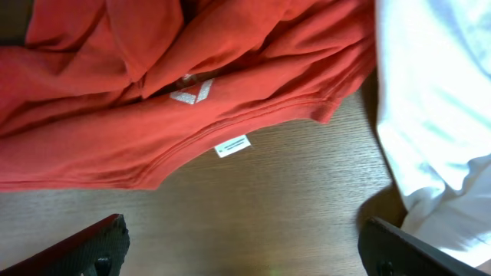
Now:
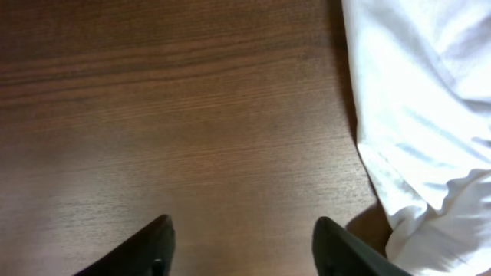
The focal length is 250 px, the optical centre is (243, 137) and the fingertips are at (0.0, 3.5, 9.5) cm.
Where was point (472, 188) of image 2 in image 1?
out of view
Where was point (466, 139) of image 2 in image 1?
[489, 116]
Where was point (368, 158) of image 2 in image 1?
[387, 139]
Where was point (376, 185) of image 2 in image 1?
[393, 167]
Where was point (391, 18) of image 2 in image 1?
out of view
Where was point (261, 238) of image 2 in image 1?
[275, 220]
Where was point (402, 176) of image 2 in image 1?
[423, 157]
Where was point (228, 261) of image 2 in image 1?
[242, 244]
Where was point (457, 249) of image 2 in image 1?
[476, 229]
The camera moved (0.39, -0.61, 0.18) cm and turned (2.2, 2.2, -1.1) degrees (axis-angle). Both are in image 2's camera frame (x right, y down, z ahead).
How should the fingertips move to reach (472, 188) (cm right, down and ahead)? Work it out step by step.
Same point in image 1: out of view, so can't triangulate
Estimated depth ≈ 21.2 cm
Right of the camera ≈ 19.7 cm
Down from the camera ≈ 4.4 cm
From the fingertips = (right, down, depth) − fingertips = (19.7, 4.4, 21.2) − (0.0, 3.5, 9.5) = (19.7, 0.9, 11.7) cm
Between the fingers? no
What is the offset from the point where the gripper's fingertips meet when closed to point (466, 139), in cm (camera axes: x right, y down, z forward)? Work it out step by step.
Same point in image 1: (489, 116)
Lens distortion: small
Corrected for the turn = (489, 116) rotated by (-2.2, -2.2, 1.1) degrees = (471, 131)
Shift in y = 131 − 139 = -8 px, too small to triangulate
Estimated depth ≈ 20.2 cm
Right of the camera ≈ 18.3 cm
Down from the camera ≈ 0.2 cm
From the fingertips = (right, down, depth) − fingertips = (18.3, 0.2, 20.2) − (0.0, 3.5, 9.5) = (18.3, -3.3, 10.7) cm
Between the fingers? no
